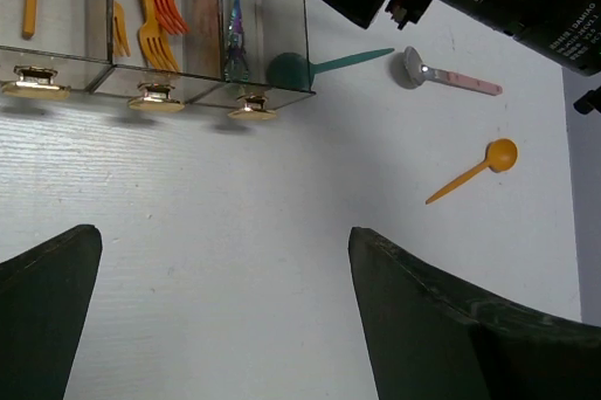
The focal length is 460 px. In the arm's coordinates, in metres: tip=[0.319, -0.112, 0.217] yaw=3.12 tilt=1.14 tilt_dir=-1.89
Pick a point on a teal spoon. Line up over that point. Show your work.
Teal spoon: pixel (290, 70)
Going straight down, the gripper lands at: (75, 249)
Offset right in the image: about 0.154 m
Offset up in the image: about 0.149 m
Image right, in the arm's axes = (cos(yaw), sin(yaw)) = (cos(3.12), sin(3.12)) = (-1.000, 0.022)
Image up, in the arm's axes = (-sin(yaw), cos(yaw)) = (-0.022, -1.000)
Move = offset right * image right + offset up * image up = 0.154 * (-1.000, 0.022) + 0.149 * (-0.022, -1.000) = (-0.157, -0.146) m
New position = tip + move = (0.319, -0.112) + (-0.157, -0.146) = (0.162, -0.258) m
Distance to move = sqrt((-0.157)^2 + (-0.146)^2) = 0.214 m
Lined up to begin with (within 0.02 m)? 0.214 >= 0.02, so no
